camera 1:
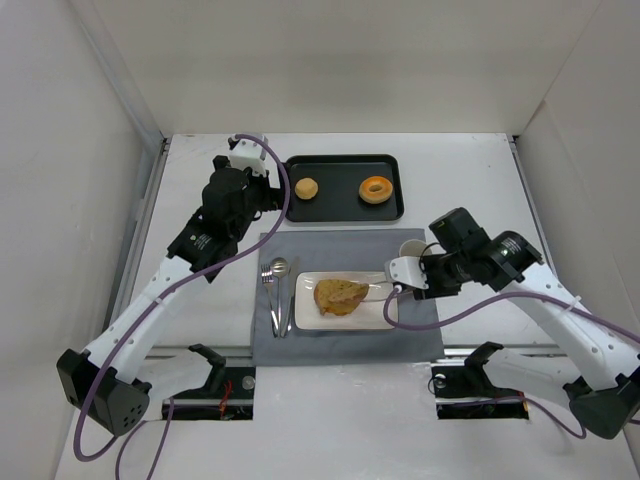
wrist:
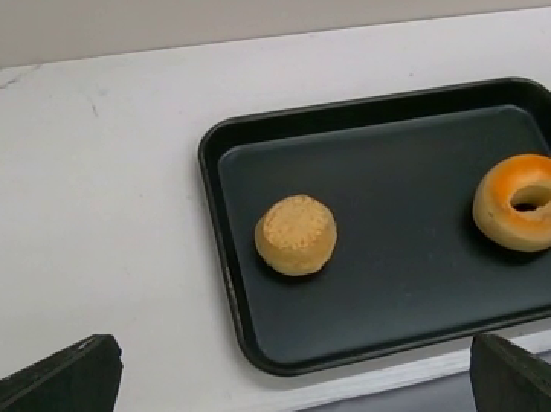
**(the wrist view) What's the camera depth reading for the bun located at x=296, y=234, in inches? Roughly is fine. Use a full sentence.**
From where the picture was taken, the bun located at x=296, y=234 is about 18 in away.

